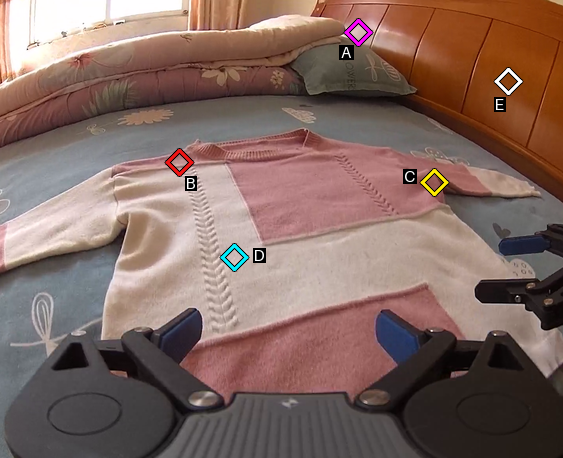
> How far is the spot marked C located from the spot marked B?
38.6 cm
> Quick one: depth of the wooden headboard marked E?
59.2 cm
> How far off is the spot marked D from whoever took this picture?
27.4 cm
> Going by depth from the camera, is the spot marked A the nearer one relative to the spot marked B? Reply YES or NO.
NO
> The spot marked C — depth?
38.2 cm
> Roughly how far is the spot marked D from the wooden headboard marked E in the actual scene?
92.0 cm
